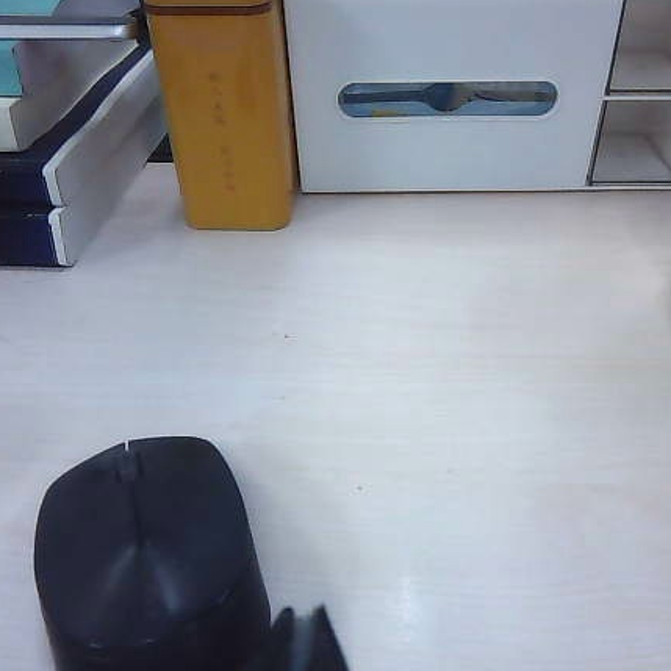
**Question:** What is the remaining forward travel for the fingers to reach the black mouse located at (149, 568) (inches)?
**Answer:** approx. 2.9 in

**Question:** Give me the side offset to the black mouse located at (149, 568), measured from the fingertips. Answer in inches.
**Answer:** left by 2.1 in

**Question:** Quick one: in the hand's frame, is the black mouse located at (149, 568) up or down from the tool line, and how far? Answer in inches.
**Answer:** down by 3.0 in

